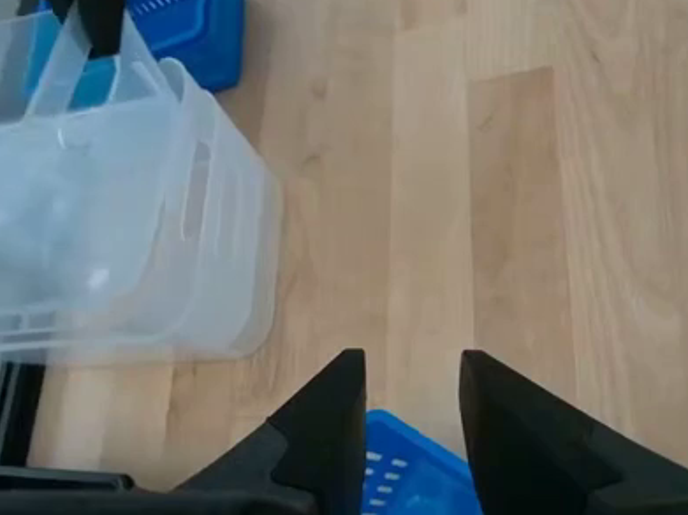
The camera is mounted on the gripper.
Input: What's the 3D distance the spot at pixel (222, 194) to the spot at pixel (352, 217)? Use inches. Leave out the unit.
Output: 3.2
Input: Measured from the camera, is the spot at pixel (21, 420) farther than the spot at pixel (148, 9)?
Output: no
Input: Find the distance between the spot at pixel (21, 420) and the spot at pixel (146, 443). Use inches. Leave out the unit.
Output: 4.0
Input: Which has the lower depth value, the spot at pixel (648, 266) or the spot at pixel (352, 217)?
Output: spot at pixel (648, 266)
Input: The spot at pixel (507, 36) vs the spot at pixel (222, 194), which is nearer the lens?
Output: spot at pixel (222, 194)
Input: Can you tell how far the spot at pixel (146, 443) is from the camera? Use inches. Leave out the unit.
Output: 13.6
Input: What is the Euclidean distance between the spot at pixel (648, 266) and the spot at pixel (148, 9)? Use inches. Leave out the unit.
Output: 16.2
